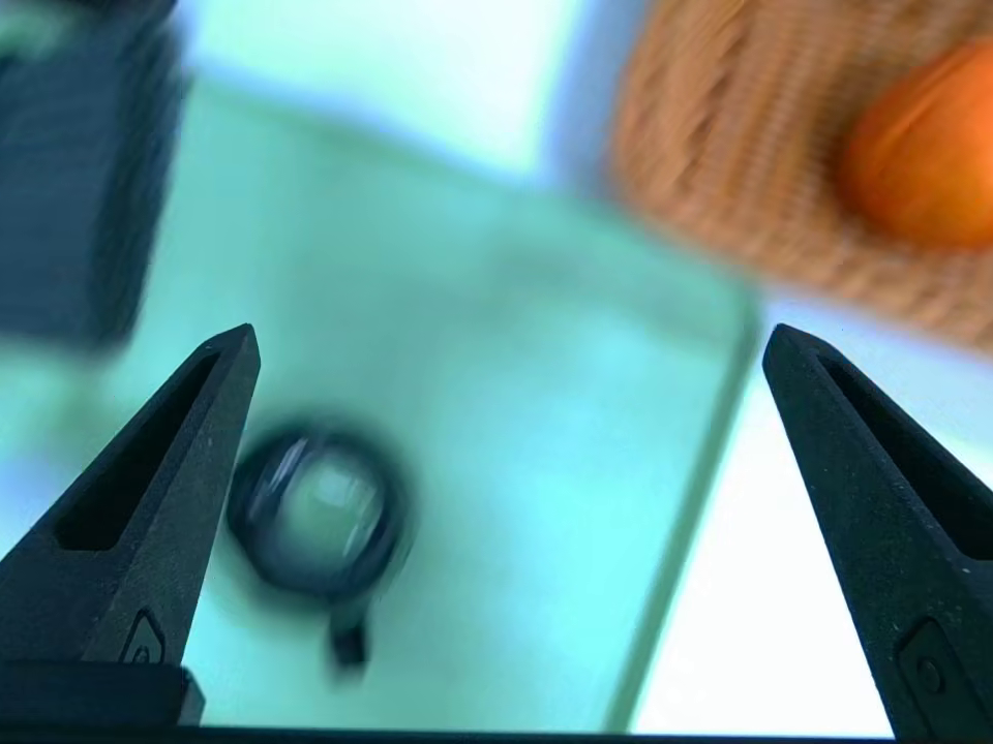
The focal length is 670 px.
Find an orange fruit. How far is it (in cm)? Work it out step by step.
Position in the image: (974, 138)
Endpoints: (967, 45), (977, 248)
Apparent size = √((977 − 967)² + (248 − 45)²) = 203 px
Actual size ≈ 6.8 cm
Distance from the camera = focal length × actual size ÷ apparent size = 670 × 6.8 ÷ 203 = 22.4 cm
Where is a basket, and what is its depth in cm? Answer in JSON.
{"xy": [716, 185], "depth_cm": 28.8}
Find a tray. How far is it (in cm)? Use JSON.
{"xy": [509, 259], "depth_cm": 29.5}
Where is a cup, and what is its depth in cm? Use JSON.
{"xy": [317, 513], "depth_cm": 28.3}
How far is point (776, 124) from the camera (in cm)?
29.1
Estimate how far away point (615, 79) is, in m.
0.31
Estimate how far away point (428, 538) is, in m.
0.28
